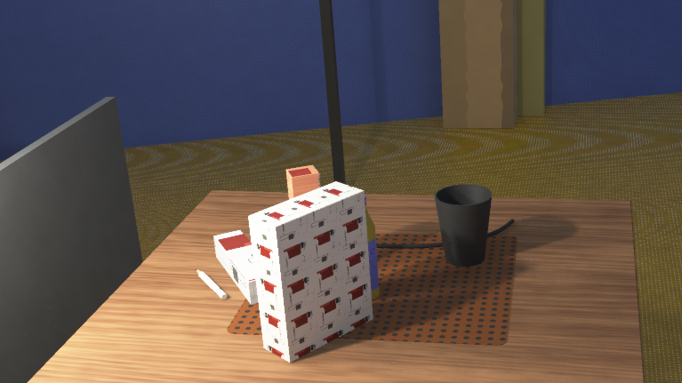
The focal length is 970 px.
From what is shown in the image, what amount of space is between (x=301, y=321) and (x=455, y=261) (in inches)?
13.19

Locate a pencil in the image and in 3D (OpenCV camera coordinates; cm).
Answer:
(212, 284), at (-20.1, 14.6, 151.5)

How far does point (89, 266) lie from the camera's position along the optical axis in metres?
1.826

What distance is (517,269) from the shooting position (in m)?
1.507

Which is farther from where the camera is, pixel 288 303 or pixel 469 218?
pixel 469 218

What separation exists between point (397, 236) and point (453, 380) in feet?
1.482

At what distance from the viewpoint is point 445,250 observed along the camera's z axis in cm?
154.0

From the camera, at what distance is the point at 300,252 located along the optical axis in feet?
4.156

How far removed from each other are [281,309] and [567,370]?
376 mm

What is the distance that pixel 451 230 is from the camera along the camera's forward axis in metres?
1.504

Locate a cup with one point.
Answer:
[463, 222]

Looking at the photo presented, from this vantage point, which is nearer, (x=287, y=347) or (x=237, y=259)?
(x=287, y=347)

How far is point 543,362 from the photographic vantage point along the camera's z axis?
49.52 inches

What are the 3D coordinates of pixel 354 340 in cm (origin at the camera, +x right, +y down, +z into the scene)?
(1.8, 20.7, 134.3)

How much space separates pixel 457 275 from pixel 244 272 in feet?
1.080

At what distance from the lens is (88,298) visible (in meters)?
1.825

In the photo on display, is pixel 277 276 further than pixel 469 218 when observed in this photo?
No

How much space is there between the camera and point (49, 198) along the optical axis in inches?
66.34

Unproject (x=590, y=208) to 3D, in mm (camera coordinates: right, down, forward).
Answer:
(439, 30, 1704)

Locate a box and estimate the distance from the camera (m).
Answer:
(237, 261), 1.515 m
